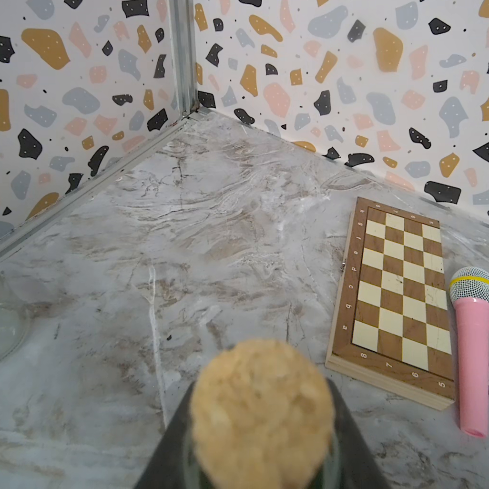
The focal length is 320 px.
The width across the chessboard works out to 12.5 centimeters.
Measured from the camera, the chessboard is 32.6 centimeters away.
